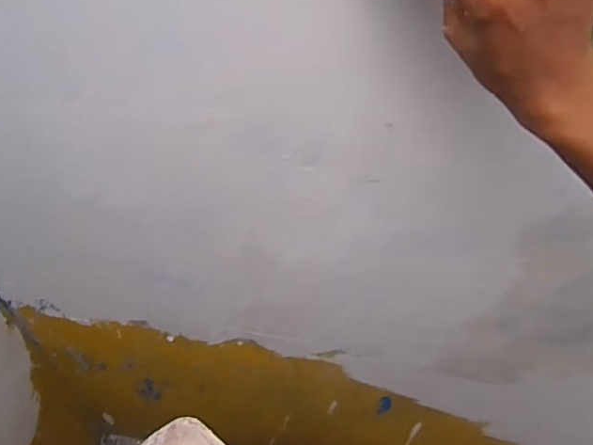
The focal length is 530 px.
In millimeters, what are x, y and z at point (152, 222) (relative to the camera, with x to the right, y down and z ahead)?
(-195, 4, 704)

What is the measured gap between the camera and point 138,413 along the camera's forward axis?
3.953ft

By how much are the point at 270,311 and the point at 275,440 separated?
671 mm

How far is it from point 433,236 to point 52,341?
2.591 feet

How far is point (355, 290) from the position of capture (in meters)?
0.784

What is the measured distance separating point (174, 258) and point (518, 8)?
539 millimetres

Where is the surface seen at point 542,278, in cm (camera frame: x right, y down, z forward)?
(29.5, 7.4, 67.1)

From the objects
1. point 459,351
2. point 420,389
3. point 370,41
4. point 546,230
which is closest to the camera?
point 370,41

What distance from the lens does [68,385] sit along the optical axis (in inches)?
43.85

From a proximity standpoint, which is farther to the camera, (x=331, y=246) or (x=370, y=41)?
(x=331, y=246)

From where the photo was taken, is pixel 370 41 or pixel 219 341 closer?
pixel 370 41

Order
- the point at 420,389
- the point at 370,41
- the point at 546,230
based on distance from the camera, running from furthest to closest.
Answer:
the point at 420,389, the point at 546,230, the point at 370,41

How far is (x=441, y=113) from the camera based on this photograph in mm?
501

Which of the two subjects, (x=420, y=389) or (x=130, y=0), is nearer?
(x=130, y=0)

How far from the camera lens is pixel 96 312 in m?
0.919

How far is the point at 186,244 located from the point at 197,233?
31mm

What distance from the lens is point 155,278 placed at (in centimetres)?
78.8

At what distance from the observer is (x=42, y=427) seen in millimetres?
1068

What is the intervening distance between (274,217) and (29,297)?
20.64 inches

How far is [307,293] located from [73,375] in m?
0.644

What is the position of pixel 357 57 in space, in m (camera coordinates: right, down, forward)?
(0.049, -0.136, 0.485)

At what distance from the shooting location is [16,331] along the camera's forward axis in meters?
0.958

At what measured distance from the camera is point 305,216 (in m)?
0.659
